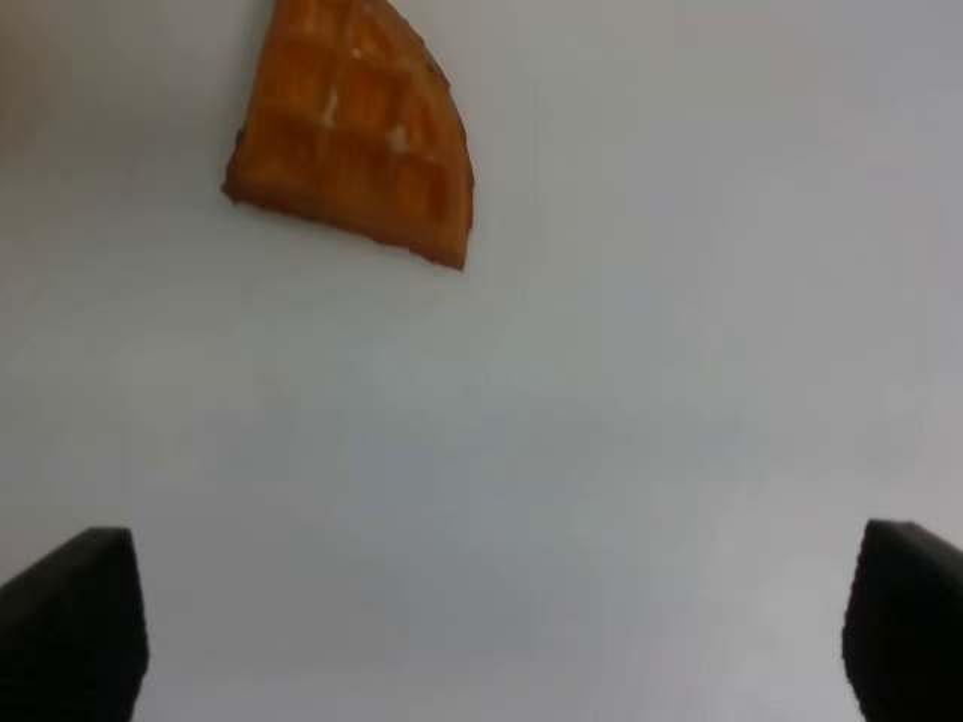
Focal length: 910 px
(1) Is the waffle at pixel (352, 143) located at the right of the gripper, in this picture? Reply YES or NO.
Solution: NO
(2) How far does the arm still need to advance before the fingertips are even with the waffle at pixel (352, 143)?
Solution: 20.0 cm
